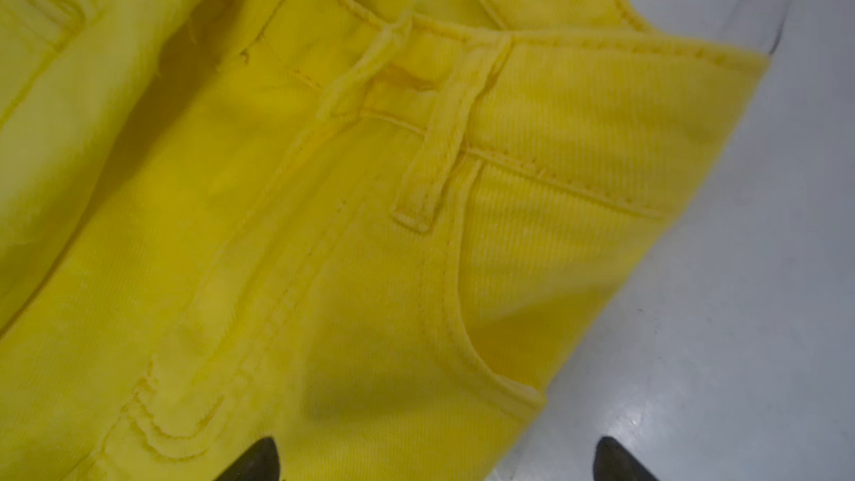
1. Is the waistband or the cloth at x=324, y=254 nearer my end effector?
the cloth
